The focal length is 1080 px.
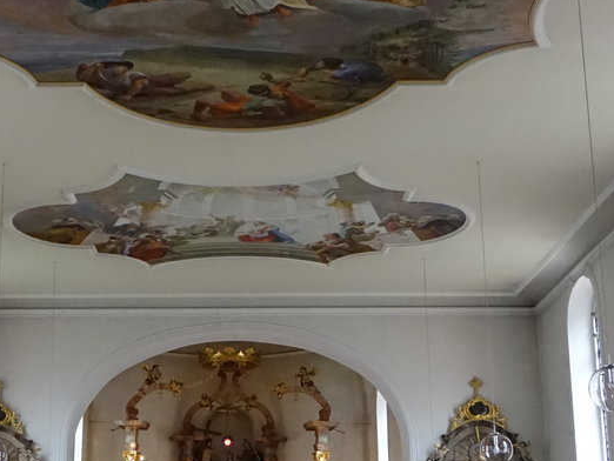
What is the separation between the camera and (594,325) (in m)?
16.1

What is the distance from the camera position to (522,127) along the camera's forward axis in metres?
11.7

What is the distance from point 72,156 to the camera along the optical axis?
1223cm

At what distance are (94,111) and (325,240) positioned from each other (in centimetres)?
508

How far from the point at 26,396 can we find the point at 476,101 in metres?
9.69

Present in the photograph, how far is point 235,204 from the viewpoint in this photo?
1399 cm

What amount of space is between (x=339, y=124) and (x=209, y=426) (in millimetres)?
15083

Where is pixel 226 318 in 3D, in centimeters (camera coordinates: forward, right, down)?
(1807, -136, 148)

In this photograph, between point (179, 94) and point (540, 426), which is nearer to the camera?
point (179, 94)

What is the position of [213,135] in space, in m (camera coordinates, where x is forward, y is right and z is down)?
(11.83, -1.02, -1.02)

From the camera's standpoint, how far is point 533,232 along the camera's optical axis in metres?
15.0

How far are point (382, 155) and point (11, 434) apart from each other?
8259 mm

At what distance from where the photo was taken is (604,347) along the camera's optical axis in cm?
1484

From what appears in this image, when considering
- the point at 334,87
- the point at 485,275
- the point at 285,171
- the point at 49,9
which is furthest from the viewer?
the point at 485,275

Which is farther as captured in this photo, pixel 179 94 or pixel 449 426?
pixel 449 426

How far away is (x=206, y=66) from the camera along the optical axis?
10339 mm

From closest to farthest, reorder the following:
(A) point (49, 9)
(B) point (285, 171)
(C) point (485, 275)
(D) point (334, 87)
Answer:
(A) point (49, 9)
(D) point (334, 87)
(B) point (285, 171)
(C) point (485, 275)

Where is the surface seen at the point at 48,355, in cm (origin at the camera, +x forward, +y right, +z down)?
(1760, -429, 207)

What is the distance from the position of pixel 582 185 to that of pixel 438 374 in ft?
18.6

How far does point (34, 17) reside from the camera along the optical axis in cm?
928

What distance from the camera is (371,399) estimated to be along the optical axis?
24962mm

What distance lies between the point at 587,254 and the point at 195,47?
7.80 m

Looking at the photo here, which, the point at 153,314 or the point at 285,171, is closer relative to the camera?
the point at 285,171
